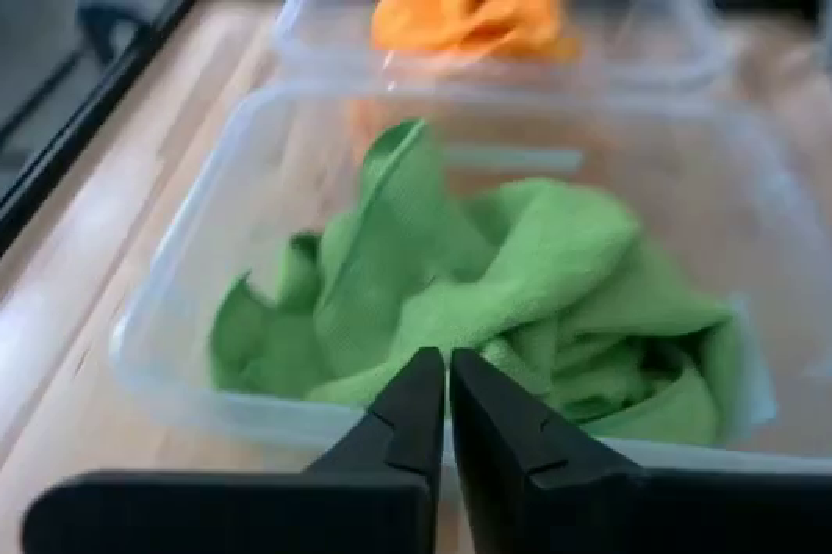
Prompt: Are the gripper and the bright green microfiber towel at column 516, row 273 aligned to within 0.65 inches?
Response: No.

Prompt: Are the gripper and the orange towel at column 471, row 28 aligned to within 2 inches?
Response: No.

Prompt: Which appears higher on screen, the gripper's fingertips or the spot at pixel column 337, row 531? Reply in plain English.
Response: In the camera image, the gripper's fingertips appear higher than the spot at pixel column 337, row 531.

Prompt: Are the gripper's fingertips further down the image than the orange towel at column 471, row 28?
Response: Yes.

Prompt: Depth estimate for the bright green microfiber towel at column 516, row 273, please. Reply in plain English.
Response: Close to 7.7 inches.

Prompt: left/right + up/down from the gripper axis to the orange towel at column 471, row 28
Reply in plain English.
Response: Move 1.1 inches right and 3.7 inches up.

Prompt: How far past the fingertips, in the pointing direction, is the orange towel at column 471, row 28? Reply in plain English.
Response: That'd be 8.6 inches.

